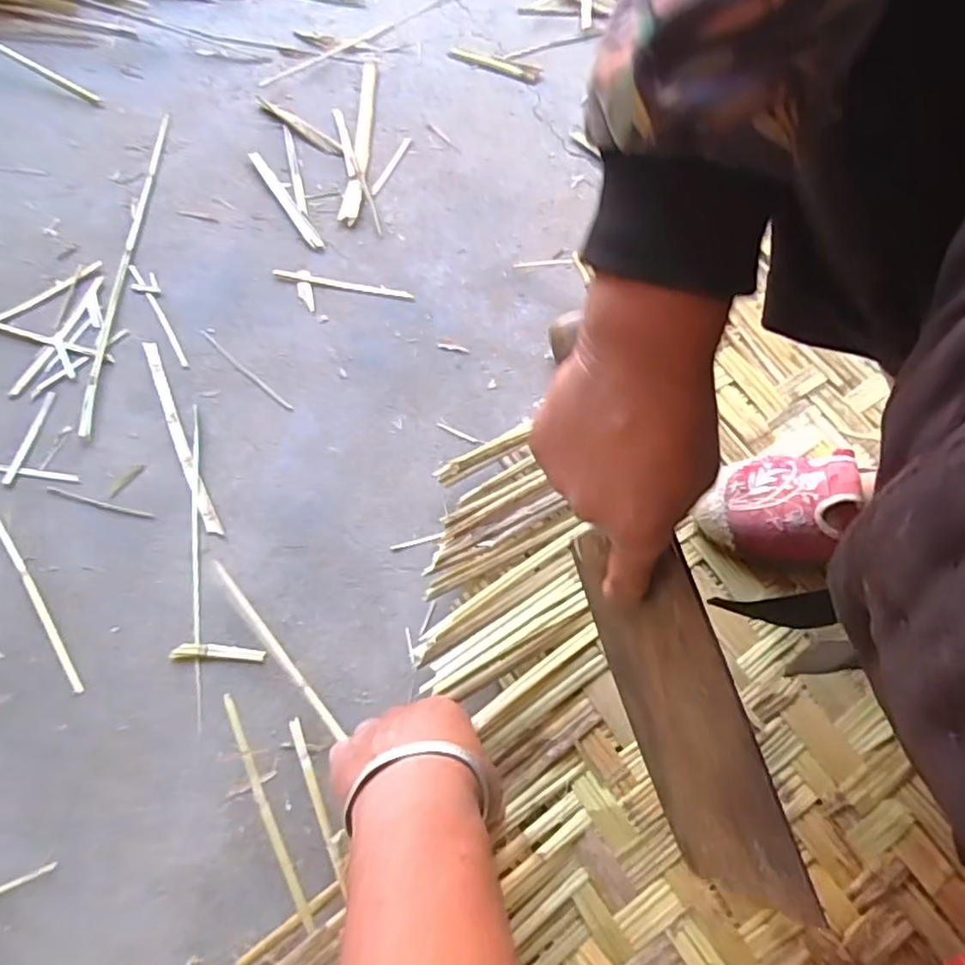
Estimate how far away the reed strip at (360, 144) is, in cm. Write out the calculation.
Edge pixels: (375, 62), (347, 227)
Physical span ≈ 18.4 cm
Span in the image = √((375 - 347)² + (227 - 62)²) = 167 px
Focal length ≈ 660 px
Depth = focal length × physical span / span in the image = 660 × 18.4 / 167 = 72.7 cm
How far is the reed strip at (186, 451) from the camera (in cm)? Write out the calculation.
Edge pixels: (145, 341), (215, 534)
Physical span ≈ 16.9 cm
Span in the image = √((215 - 145)² + (534 - 341)²) = 205 px
Depth = focal length × physical span / span in the image = 660 × 16.9 / 205 = 54.4 cm
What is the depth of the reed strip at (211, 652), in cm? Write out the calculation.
Edge pixels: (170, 652), (266, 654)
Physical span ≈ 6.7 cm
Span in the image = √((266 - 170)² + (654 - 652)²) = 96 px
Depth = focal length × physical span / span in the image = 660 × 6.7 / 96 = 46.1 cm
